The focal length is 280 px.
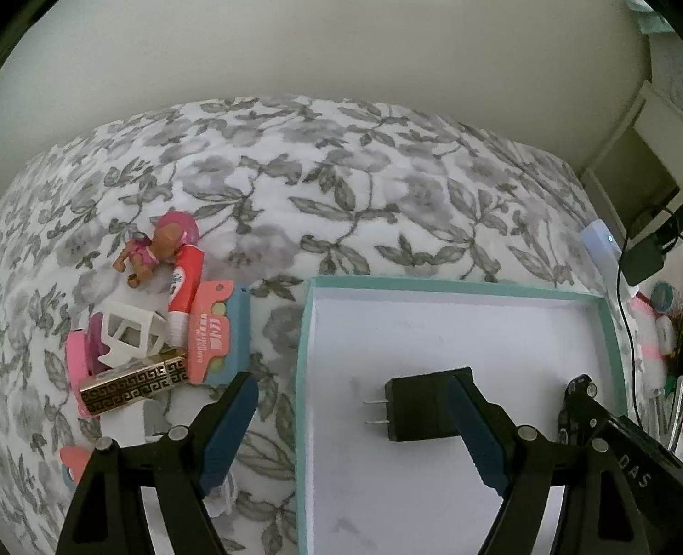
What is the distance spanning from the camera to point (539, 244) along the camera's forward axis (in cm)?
25.4

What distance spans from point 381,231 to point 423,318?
0.082 meters

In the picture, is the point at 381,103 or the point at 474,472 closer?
the point at 474,472

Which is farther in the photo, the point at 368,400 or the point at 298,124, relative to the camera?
the point at 298,124

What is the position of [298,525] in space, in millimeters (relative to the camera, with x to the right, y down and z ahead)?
(-24, 129, 104)

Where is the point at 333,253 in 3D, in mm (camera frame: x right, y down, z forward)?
(-6, -19, 220)

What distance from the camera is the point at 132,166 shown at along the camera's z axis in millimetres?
269

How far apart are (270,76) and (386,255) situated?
13.86 inches

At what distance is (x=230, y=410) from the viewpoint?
3.24 inches

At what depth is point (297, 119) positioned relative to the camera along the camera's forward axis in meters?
0.315

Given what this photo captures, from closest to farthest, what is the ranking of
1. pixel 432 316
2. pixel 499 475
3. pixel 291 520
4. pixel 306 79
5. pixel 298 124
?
1. pixel 499 475
2. pixel 291 520
3. pixel 432 316
4. pixel 298 124
5. pixel 306 79

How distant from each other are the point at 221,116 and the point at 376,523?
0.465 m

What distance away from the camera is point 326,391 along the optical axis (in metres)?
0.168

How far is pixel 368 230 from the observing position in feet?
0.766

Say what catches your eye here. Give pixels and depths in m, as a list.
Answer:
- black plug adapter [416,410]: 0.140 m
- small doll [154,247]: 0.184 m
- red tube [186,284]: 0.178 m
- gold patterned box [131,385]: 0.128 m
- coral card [214,339]: 0.160 m

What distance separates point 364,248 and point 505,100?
395 mm

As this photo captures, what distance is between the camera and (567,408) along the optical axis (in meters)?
0.156

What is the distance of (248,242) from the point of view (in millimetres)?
220
